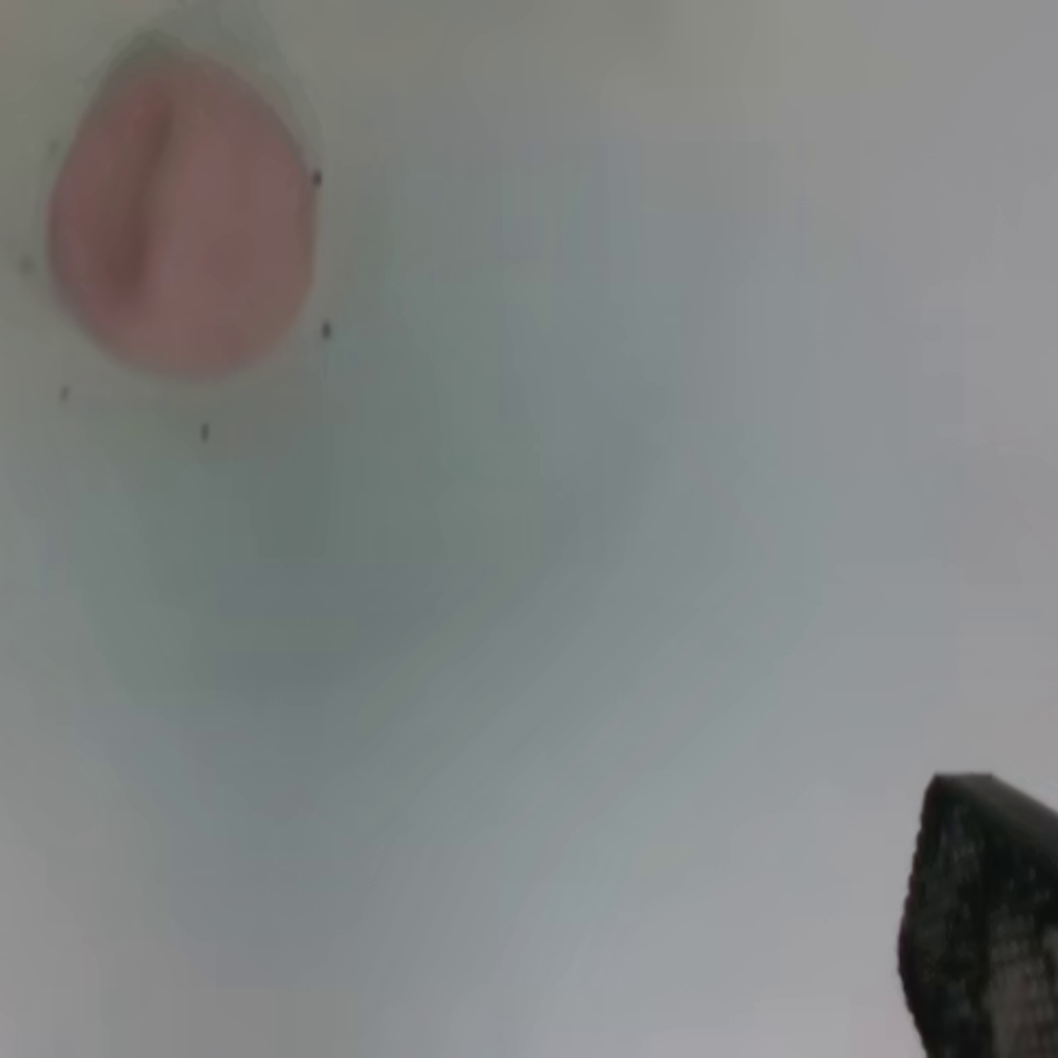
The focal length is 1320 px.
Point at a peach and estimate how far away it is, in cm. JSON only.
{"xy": [184, 210], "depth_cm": 32.0}
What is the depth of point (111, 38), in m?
0.325
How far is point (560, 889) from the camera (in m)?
0.312
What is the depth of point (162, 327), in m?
0.318
